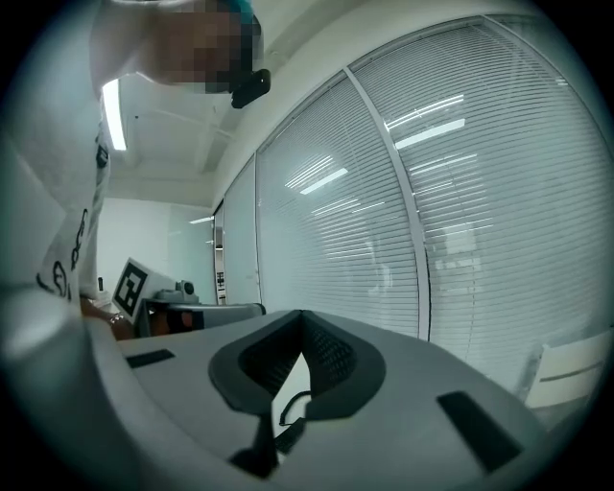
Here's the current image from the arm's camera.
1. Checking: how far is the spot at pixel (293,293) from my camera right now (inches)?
About 33.8in
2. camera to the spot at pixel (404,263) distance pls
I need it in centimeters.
About 46.6cm
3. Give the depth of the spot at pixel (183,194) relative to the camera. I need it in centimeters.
About 240.4cm
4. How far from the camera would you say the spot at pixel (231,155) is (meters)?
About 1.991m
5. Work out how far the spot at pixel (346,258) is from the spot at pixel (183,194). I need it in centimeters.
About 345.9cm
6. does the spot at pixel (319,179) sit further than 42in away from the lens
No
